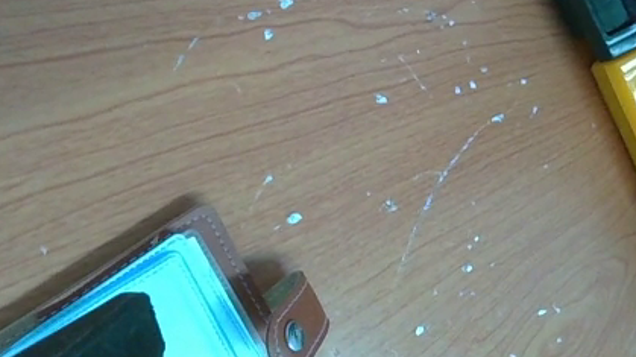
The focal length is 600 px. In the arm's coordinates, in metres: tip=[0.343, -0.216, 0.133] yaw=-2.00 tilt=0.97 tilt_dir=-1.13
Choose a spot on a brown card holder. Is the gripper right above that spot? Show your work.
Brown card holder: pixel (287, 316)
Spot straight below the gripper: (149, 300)
Error right in the picture ≈ 0.040 m
Error up in the picture ≈ -0.006 m
Picture right, in the arm's axes = (cos(yaw), sin(yaw)) = (cos(-2.00), sin(-2.00)) = (-0.416, -0.909)
Picture up, in the arm's axes = (-sin(yaw), cos(yaw)) = (0.909, -0.416)
Move = error right · picture right + error up · picture up = 0.040 · (-0.416, -0.909) + (-0.006) · (0.909, -0.416) = (-0.022, -0.034) m
New position = tip + move = (0.343, -0.216) + (-0.022, -0.034) = (0.321, -0.250) m
Length of the move = √((-0.022)² + (-0.034)²) = 0.040 m
Lined up (within 0.02 m)? 0.040 ≥ 0.02, so no
